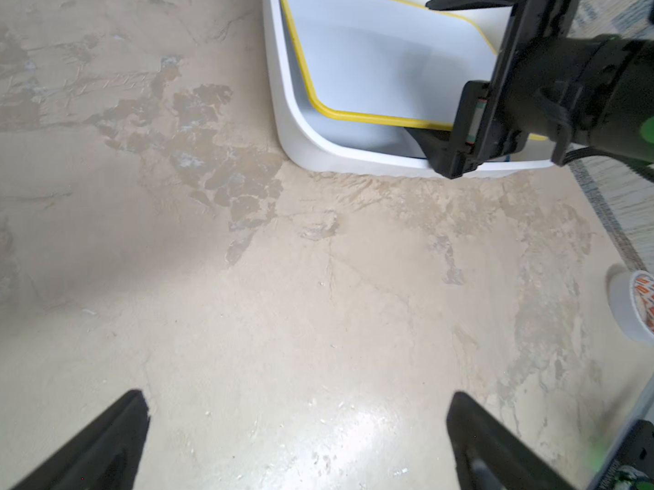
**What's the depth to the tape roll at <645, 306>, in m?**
~0.49 m

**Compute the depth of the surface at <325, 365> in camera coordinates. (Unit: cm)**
~28 cm

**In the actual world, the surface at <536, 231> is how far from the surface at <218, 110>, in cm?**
~44 cm

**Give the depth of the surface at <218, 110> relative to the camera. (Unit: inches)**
~11 in

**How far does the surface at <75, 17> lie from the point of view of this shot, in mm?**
~256 mm

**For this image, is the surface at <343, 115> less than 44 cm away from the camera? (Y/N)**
Y

